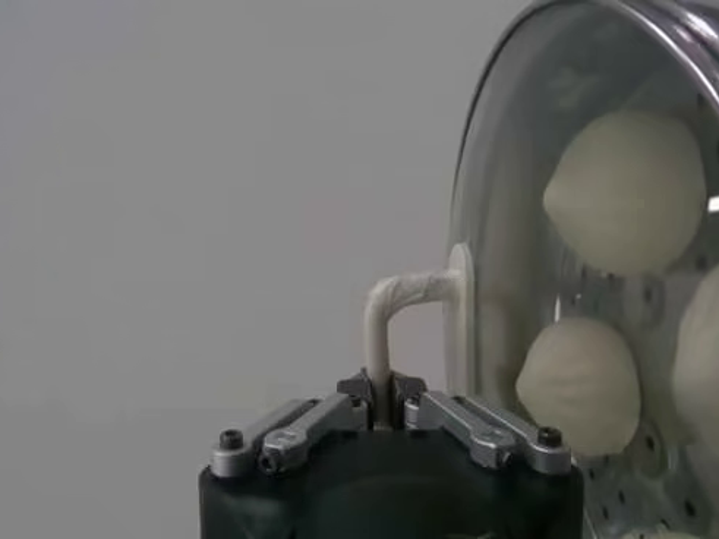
The spot at (22,290) has a depth from the camera of 518 millimetres.
Going straight from the spot at (139,500) to the spot at (13,362) covers 200 millimetres.
The spot at (13,362) has a depth from the camera of 503 millimetres.
From the camera's viewpoint, the closer of the spot at (139,500) and the spot at (160,50) is the spot at (139,500).
The depth at the spot at (422,135) is 589 millimetres.
